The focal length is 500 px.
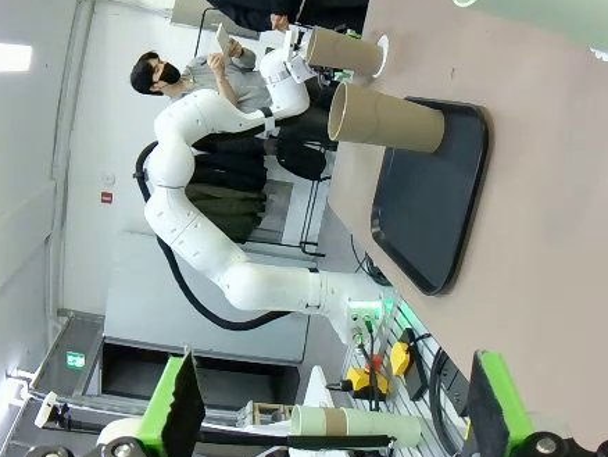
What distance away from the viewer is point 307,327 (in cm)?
503.5

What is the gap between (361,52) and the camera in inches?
41.27

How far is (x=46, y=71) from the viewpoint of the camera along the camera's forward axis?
11.413 feet

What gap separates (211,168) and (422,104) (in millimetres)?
3712

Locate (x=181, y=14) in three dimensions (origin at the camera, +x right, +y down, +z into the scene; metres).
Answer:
(-1.090, -1.870, 4.071)

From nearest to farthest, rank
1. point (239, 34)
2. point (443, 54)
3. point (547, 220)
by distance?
point (547, 220)
point (443, 54)
point (239, 34)

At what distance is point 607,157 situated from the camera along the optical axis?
38.6 cm

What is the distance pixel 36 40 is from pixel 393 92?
3.253 meters

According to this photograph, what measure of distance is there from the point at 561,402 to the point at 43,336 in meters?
4.885

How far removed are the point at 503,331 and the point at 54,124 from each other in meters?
4.214

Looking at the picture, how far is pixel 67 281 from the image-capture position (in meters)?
4.642

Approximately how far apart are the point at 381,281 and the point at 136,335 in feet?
13.178

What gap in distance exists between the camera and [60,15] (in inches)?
136.20

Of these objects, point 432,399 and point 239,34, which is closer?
point 432,399

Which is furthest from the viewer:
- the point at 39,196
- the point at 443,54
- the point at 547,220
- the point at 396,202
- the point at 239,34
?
the point at 239,34

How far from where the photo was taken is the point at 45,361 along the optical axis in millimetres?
4183

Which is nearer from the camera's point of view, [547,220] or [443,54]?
[547,220]

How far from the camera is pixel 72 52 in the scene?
12.778ft

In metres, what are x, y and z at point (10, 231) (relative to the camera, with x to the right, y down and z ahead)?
(-2.126, 0.024, 3.226)

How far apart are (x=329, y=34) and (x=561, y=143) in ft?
2.310

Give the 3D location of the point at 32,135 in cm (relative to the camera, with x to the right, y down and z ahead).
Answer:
(-209.0, -70.7, 344.8)

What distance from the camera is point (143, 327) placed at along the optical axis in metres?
4.656
